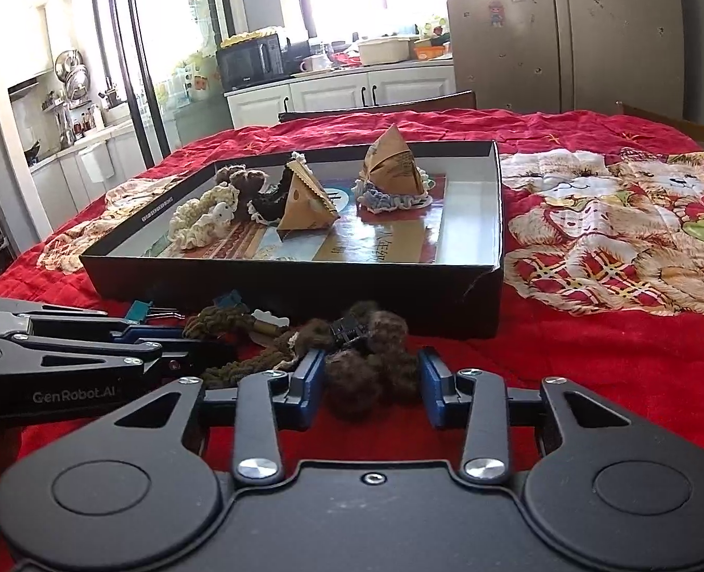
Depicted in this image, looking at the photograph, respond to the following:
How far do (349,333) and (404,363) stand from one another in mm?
24

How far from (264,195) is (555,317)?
10.06 inches

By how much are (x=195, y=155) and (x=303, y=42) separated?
5.536 feet

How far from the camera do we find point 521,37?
105.2cm

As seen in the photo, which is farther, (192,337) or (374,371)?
(192,337)

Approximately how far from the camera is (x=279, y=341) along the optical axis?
6.66 inches

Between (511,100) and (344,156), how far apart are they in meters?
1.147

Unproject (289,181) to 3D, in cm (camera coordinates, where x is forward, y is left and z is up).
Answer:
(34.5, 5.8, 9.6)

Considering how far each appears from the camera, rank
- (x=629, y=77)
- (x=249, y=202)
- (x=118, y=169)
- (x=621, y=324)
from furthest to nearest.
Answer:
1. (x=118, y=169)
2. (x=629, y=77)
3. (x=249, y=202)
4. (x=621, y=324)

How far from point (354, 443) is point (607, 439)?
4.28 inches

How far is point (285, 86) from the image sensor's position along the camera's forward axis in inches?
73.18

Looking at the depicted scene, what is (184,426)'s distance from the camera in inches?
2.69

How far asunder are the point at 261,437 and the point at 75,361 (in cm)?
9.7

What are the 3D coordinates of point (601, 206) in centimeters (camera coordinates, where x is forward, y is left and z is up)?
(24.5, -18.8, 5.8)

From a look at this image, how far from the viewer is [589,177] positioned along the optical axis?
315 millimetres

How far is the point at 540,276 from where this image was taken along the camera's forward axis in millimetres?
212

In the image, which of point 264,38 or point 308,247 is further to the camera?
point 264,38

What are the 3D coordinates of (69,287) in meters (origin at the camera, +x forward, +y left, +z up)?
(0.316, 0.285, -0.006)

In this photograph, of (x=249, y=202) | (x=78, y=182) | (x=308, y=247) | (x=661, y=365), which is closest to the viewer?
(x=661, y=365)

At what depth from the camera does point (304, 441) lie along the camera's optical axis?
152mm

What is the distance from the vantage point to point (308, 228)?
11.61 inches

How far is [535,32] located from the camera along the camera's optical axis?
3.352ft

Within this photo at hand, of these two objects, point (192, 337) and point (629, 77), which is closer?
point (192, 337)
